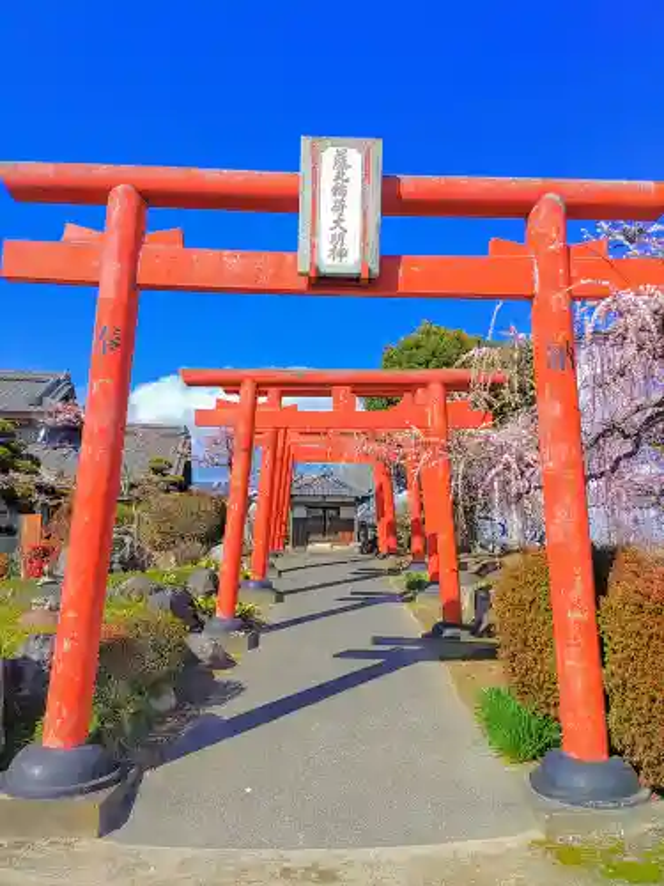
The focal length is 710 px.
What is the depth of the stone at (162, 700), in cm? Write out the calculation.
Edges: (153, 709), (175, 692)
True size ≈ 27.2 cm
Apparent size = sqrt((175 - 153)^2 + (709 - 692)^2) = 28 px
Depth = focal length * true size / apparent size = 710 * 27.2 / 28 = 689.7 cm
